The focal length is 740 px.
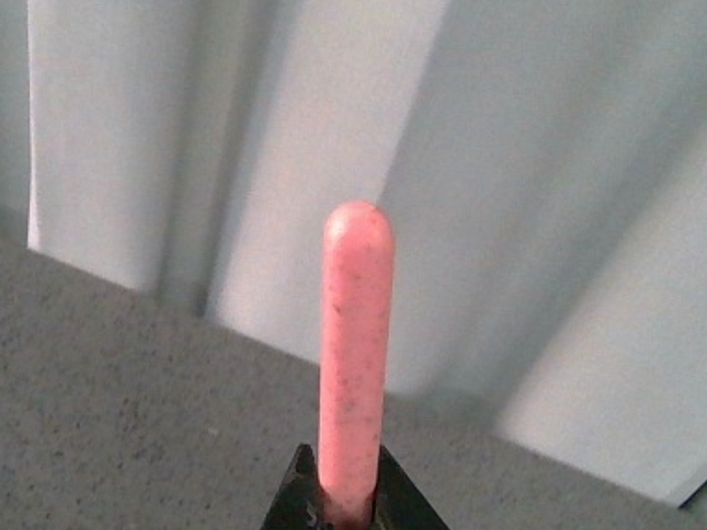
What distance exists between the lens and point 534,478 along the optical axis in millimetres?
418

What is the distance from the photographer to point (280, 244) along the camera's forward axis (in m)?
0.40

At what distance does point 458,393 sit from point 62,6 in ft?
1.01

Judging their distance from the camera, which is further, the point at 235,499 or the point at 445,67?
the point at 235,499

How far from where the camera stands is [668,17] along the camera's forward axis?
31.7 cm

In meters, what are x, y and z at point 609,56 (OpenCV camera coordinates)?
(0.104, -0.085, 0.323)

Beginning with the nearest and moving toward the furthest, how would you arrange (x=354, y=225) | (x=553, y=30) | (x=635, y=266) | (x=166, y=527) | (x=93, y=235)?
1. (x=354, y=225)
2. (x=553, y=30)
3. (x=166, y=527)
4. (x=635, y=266)
5. (x=93, y=235)

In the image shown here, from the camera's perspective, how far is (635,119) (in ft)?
1.14

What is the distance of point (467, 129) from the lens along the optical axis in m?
0.33

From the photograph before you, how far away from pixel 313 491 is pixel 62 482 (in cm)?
29.1

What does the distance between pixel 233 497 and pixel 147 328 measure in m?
0.12

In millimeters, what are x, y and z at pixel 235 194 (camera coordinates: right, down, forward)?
(-66, -39, 406)

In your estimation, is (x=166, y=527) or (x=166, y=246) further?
(x=166, y=246)

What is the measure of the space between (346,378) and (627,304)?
1.039 feet

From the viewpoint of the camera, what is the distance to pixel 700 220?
1.106ft

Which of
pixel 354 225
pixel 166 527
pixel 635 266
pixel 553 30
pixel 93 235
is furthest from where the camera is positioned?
pixel 93 235

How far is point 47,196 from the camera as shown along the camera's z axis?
413mm

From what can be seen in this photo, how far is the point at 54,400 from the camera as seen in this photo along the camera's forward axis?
364 mm

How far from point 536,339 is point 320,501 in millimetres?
358

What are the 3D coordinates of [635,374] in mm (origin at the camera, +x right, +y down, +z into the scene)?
(142, 56, 394)

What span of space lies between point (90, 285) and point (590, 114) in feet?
0.94

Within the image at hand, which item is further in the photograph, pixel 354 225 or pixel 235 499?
pixel 235 499

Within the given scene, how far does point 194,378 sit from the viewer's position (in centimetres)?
40.1
